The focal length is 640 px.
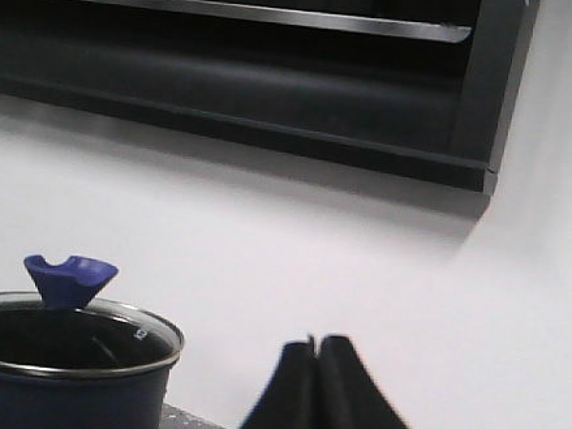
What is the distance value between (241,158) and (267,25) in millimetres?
146

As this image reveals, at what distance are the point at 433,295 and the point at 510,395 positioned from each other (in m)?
0.11

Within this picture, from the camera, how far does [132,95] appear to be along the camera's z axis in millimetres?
710

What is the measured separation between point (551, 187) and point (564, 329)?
0.400 ft

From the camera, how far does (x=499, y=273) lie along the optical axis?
1.860 feet

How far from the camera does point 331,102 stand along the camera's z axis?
60.1 centimetres

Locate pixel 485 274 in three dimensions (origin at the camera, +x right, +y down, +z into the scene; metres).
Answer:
(0.180, 0.054, 0.573)

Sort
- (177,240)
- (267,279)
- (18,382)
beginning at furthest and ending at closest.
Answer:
1. (177,240)
2. (267,279)
3. (18,382)

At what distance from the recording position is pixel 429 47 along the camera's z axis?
56.4 cm

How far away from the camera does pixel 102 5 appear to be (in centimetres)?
72.6

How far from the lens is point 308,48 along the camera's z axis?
0.62 m

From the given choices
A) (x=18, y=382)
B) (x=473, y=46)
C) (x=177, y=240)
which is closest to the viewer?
(x=18, y=382)

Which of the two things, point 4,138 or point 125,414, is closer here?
point 125,414

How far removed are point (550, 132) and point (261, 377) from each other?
0.38 m

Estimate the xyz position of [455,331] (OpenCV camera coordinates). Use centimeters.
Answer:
(15.6, 10.8, 58.6)

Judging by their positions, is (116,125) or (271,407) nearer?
(271,407)

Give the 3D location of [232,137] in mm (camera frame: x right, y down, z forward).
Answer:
(-52, -75, 627)

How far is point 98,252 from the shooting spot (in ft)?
2.59

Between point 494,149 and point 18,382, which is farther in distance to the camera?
point 494,149

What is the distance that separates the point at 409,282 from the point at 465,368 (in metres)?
0.09

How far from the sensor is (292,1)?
0.62 m

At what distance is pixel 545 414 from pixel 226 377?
328 millimetres

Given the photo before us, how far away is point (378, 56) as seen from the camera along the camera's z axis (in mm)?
588
